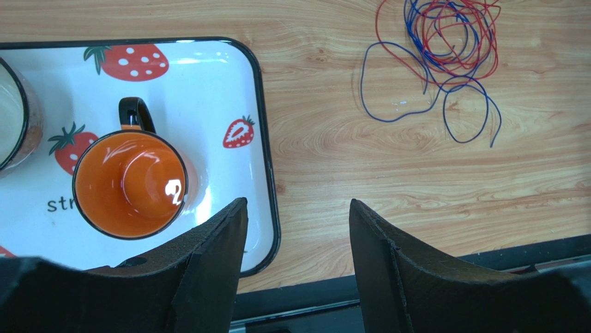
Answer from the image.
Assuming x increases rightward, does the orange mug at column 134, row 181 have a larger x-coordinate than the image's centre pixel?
no
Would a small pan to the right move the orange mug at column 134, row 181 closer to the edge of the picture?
yes
